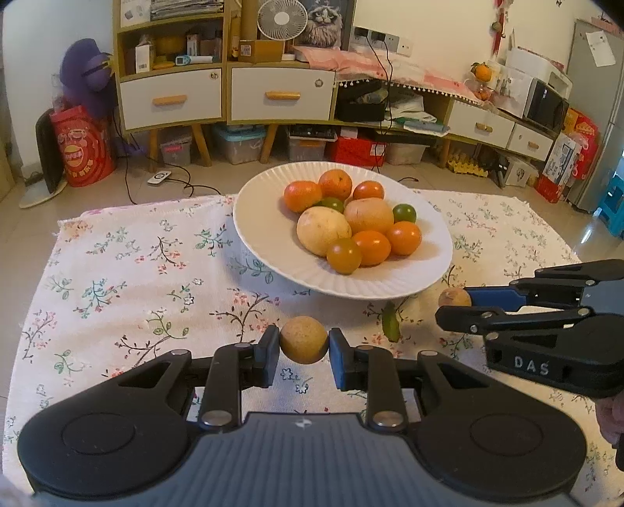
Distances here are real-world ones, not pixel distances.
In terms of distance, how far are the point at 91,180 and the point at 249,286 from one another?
1140mm

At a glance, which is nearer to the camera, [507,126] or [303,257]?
[303,257]

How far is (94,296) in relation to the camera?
0.690 feet

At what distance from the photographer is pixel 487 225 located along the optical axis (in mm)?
362

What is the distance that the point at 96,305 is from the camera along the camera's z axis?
20.4 centimetres

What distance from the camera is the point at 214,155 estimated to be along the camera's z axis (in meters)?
1.085

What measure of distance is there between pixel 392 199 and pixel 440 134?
0.988m

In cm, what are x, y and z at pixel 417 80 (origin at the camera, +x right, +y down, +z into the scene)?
(46.0, -74.9, 92.6)

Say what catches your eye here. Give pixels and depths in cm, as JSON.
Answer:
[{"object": "tan fruit", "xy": [304, 340], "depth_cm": 14.1}]

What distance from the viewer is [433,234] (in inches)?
10.80

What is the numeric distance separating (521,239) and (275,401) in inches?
16.44

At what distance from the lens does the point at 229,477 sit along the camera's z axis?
0.138 ft

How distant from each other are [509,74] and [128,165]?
1960mm

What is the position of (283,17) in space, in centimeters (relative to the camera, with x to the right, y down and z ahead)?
(-7.0, -90.4, 76.3)

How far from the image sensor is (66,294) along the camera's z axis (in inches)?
8.11

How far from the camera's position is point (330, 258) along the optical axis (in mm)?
235

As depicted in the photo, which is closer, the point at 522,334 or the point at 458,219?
the point at 522,334

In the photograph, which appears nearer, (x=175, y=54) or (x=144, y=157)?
(x=175, y=54)
